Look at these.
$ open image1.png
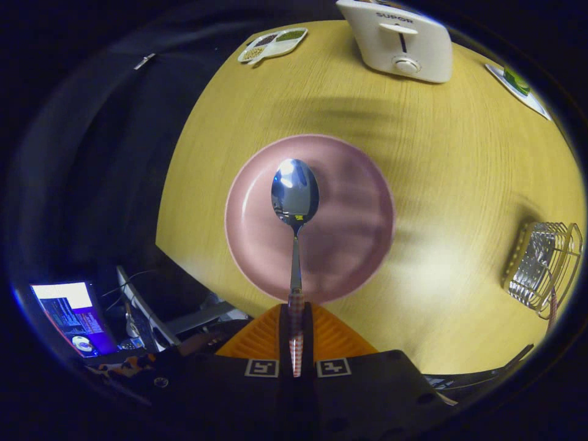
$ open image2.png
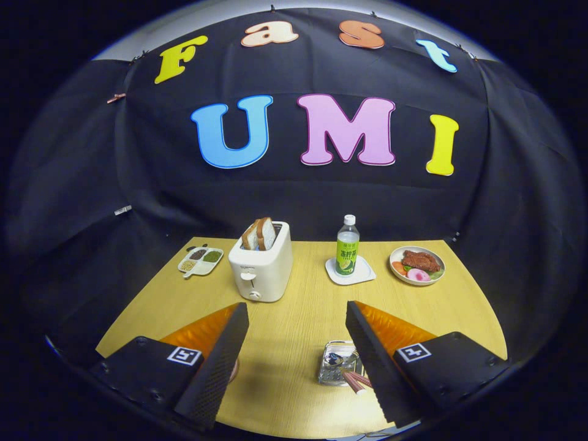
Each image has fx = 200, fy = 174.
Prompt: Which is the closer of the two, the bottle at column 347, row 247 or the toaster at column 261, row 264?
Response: the toaster

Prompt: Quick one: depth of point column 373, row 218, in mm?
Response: 764 millimeters

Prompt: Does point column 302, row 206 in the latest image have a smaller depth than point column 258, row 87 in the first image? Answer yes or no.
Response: no

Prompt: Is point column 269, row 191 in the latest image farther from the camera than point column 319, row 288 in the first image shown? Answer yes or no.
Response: yes

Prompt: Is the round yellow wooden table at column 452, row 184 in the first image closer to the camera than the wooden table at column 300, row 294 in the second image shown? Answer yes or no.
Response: yes

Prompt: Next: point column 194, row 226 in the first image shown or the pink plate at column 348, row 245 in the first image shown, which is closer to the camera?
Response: the pink plate at column 348, row 245 in the first image shown

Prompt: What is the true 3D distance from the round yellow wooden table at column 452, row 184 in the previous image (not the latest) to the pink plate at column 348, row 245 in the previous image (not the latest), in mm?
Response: 149 millimeters

